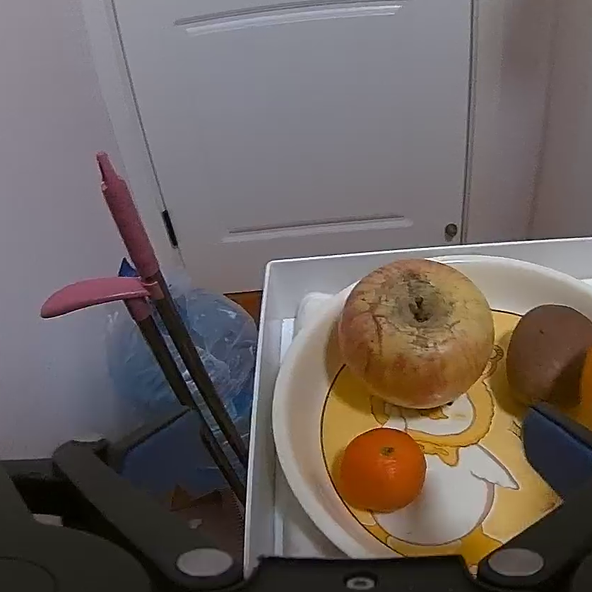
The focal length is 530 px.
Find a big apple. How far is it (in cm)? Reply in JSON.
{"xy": [415, 342], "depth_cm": 22.4}
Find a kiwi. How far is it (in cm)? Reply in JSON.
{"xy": [552, 357], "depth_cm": 24.1}
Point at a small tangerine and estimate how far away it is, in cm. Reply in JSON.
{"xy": [383, 470], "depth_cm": 20.6}
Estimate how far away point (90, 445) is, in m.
0.09
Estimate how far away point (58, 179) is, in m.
0.84
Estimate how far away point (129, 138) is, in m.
1.10
